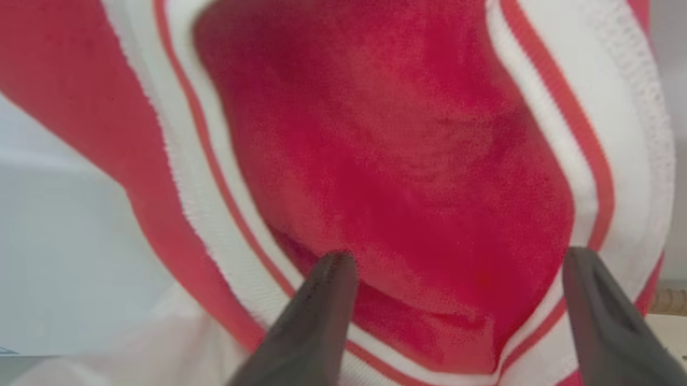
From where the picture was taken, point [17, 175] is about 18.4 centimeters away.
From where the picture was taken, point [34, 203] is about 19.9 centimeters away.
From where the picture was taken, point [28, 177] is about 18.5 centimeters away.
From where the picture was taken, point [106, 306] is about 29.2 centimeters away.
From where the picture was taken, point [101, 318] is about 30.8 centimeters away.
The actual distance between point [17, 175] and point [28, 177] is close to 0.3 centimeters.
